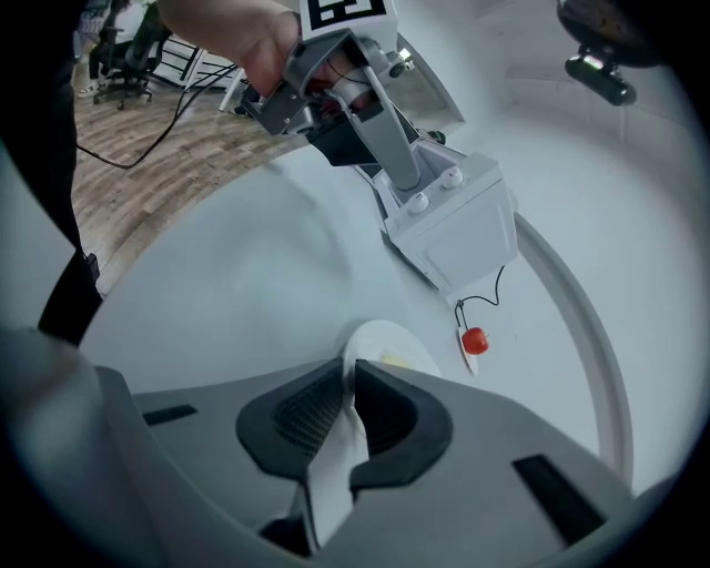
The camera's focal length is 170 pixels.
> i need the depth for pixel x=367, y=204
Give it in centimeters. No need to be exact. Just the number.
42
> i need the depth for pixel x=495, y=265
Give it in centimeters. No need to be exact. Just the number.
37
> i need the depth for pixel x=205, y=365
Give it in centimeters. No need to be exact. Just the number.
6
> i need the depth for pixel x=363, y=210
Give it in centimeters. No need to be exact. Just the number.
36
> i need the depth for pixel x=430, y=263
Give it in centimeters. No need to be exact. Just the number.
36
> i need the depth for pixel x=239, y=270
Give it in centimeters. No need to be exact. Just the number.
10
